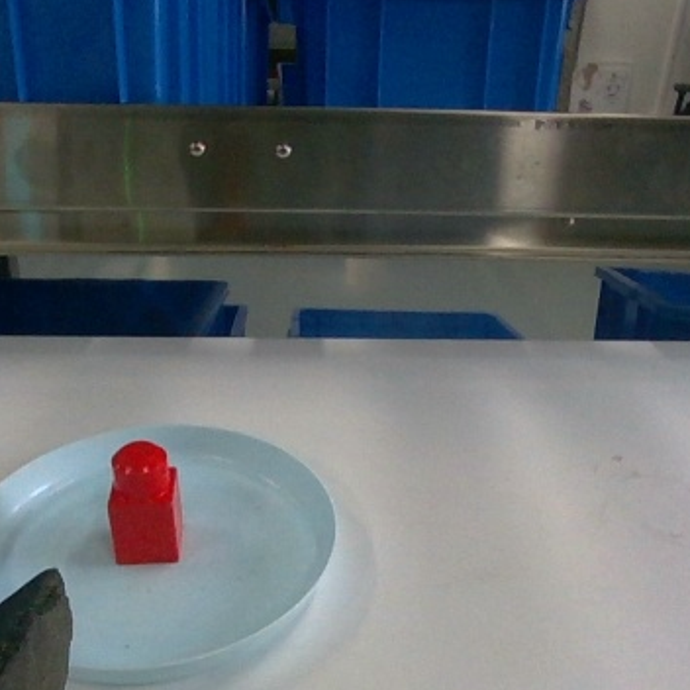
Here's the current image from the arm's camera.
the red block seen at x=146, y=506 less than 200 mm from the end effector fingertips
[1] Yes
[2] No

2

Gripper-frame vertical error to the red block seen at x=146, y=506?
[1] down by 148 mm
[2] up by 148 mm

1

